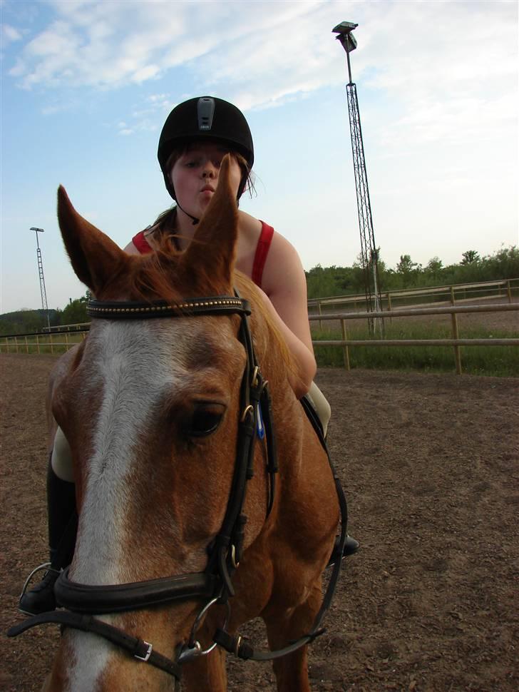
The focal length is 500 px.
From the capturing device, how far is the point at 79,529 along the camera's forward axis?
107 cm

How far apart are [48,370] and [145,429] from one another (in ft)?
52.7

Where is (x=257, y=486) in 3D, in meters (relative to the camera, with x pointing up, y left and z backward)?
(-0.40, 0.01, -1.42)

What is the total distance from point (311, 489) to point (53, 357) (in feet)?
68.1

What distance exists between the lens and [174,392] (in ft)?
3.68

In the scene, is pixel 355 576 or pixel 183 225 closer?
pixel 183 225

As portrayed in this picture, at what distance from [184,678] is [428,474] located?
141 inches

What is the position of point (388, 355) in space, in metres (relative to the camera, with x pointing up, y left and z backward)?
(-0.20, -2.64, -10.17)

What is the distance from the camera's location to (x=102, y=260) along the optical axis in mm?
1425

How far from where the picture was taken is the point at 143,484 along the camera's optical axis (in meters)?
1.09

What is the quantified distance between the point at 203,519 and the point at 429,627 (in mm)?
2396

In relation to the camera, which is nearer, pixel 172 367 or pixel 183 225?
pixel 172 367

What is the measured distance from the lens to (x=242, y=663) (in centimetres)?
286

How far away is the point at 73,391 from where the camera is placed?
1198mm

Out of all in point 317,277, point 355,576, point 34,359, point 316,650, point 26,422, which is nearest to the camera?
point 316,650

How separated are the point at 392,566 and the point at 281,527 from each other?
2133mm

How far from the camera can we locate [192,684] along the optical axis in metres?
2.00

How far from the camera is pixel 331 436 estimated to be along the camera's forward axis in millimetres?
6496

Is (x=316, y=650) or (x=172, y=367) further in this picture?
(x=316, y=650)

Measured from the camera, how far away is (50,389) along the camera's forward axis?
10.3 ft

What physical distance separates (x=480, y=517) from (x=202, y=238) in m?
3.74

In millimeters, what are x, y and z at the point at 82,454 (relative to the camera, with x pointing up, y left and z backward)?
(-251, 411, -1158)

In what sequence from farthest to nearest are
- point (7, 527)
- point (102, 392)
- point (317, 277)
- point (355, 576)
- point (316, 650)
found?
point (317, 277), point (7, 527), point (355, 576), point (316, 650), point (102, 392)
